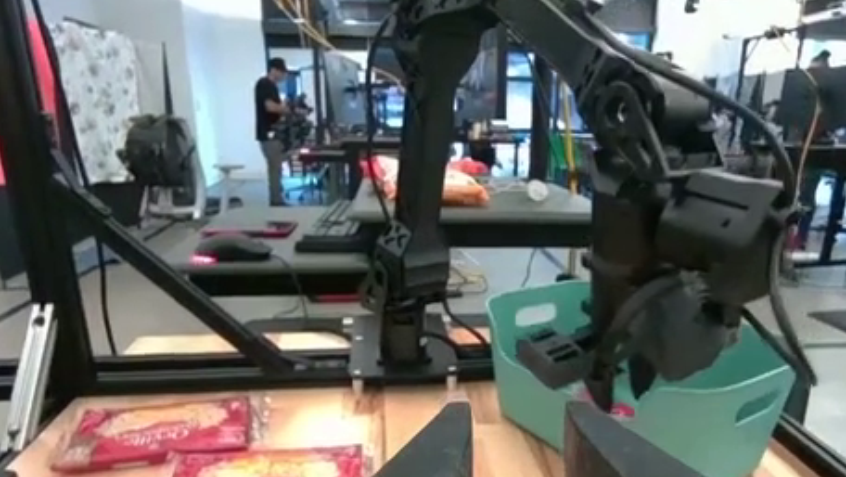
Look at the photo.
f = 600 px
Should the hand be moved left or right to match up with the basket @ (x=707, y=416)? Right.
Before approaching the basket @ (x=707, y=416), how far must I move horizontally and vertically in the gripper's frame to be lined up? 174 mm to the right and 173 mm down.
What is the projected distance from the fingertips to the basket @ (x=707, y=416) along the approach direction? 308 mm.
